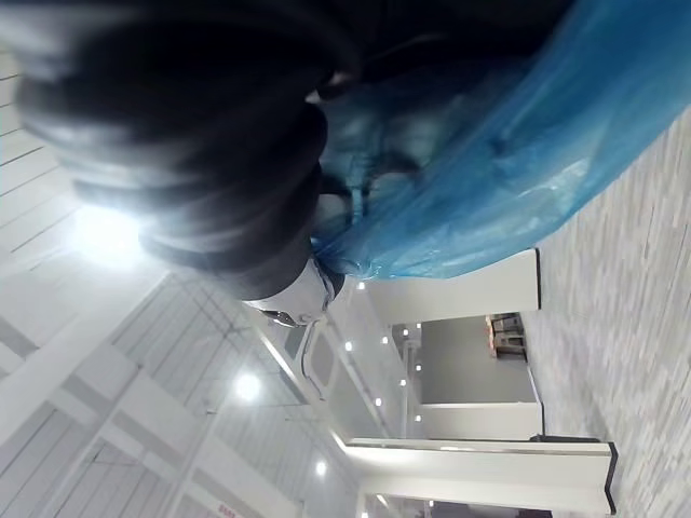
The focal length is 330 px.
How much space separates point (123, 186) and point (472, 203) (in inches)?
7.09

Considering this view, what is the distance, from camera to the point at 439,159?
18.8 cm

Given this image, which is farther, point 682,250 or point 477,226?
point 682,250

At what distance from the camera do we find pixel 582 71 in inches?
5.92

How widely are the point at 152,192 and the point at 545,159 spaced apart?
0.201 metres

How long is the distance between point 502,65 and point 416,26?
0.165 ft

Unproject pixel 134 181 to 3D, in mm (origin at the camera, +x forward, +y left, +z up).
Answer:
(143, 89, 39)

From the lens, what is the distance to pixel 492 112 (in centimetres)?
16.9

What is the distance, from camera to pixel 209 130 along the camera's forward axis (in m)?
0.127

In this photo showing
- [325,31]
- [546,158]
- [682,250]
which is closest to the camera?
[325,31]

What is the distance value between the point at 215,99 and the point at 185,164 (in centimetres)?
3.1

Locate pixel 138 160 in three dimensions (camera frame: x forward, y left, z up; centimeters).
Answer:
(13.4, 8.1, 4.5)

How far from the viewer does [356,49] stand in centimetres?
14.2

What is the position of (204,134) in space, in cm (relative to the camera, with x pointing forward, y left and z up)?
(12.8, 5.2, 5.3)

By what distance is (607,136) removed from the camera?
16.8 cm

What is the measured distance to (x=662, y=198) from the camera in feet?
3.831

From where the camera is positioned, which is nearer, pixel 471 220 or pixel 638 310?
pixel 471 220

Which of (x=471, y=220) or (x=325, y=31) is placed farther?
(x=471, y=220)

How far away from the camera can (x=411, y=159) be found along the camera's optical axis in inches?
7.74

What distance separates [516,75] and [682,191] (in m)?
1.418

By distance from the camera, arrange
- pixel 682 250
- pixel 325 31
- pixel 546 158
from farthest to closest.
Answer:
pixel 682 250 > pixel 546 158 > pixel 325 31

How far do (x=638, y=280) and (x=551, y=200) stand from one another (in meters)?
1.670

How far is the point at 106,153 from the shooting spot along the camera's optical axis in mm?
140
